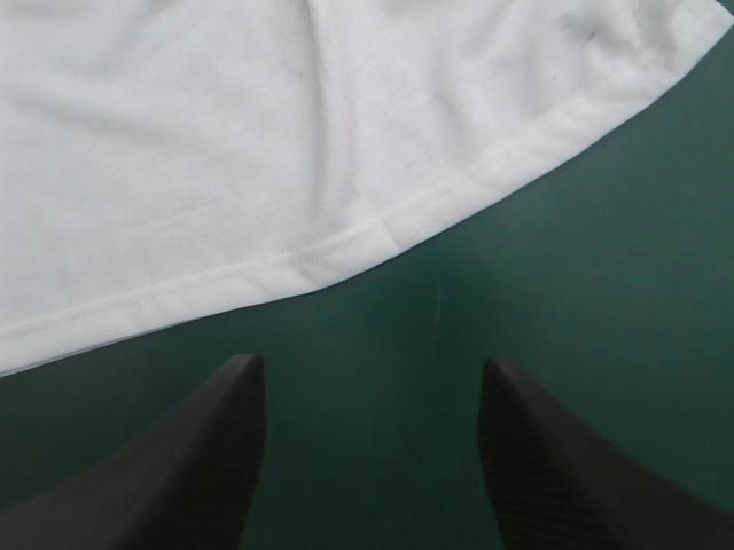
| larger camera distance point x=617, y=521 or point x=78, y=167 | Point x=78, y=167. |
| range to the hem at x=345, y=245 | 253 mm. |
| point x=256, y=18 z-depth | 248 mm. |
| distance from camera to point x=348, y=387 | 258 mm. |
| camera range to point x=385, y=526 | 258 mm. |
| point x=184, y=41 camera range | 254 mm. |
